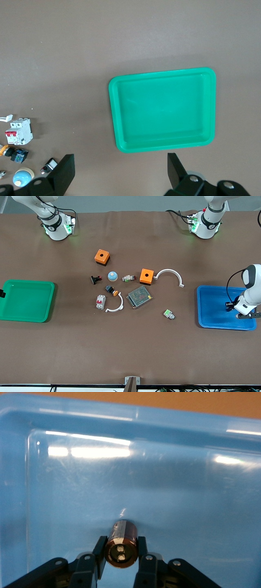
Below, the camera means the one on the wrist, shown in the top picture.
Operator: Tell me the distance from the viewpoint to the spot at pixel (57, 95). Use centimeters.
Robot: It's roughly 51.8 cm from the lens.
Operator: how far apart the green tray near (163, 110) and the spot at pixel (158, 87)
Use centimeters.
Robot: They're about 8.2 cm apart.
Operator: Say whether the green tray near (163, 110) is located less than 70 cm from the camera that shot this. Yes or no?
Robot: Yes
